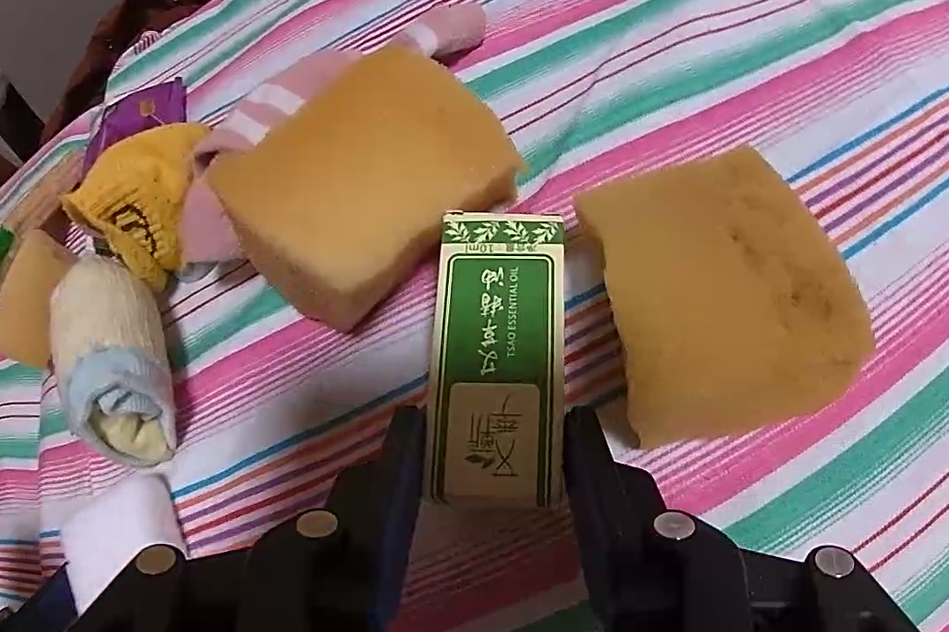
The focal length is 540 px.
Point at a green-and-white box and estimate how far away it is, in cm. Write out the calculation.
Location: (496, 352)
Endpoints: (432, 357), (563, 361)
Size in pixels = √((563 − 432)² + (361 − 357)²) = 131 px
True size ≈ 2.9 cm
Distance from the camera = focal length × true size ÷ size in pixels = 540 × 2.9 ÷ 131 = 12.0 cm
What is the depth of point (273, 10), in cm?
26.6
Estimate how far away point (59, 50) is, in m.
0.66
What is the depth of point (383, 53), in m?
0.14
